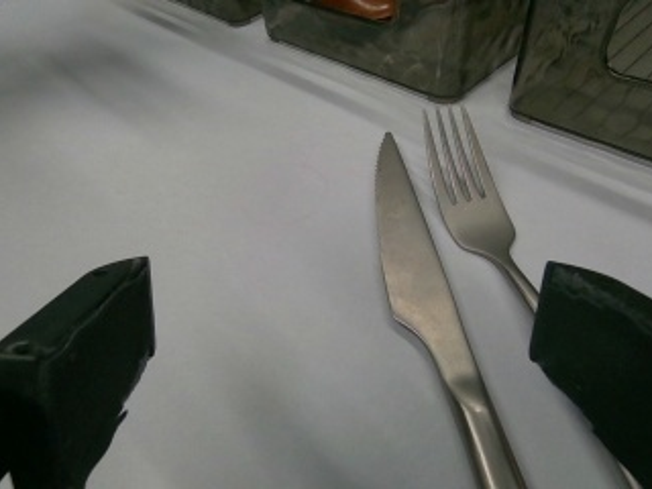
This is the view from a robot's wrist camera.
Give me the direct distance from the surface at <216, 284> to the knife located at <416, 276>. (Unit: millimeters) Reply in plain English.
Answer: The distance is about 72 mm.
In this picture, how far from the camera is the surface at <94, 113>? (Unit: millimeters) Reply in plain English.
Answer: About 262 mm from the camera.
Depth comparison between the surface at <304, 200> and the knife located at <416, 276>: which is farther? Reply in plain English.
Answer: The surface at <304, 200> is farther.
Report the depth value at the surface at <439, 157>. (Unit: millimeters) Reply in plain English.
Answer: It's roughly 201 mm from the lens.
